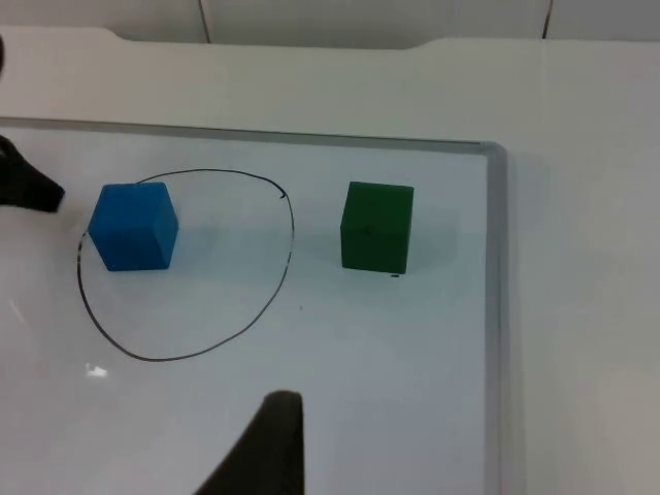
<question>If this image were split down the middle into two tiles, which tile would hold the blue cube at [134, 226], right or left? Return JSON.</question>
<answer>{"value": "left"}</answer>
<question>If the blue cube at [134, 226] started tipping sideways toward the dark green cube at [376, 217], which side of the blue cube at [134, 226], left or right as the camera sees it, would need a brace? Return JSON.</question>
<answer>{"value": "right"}</answer>
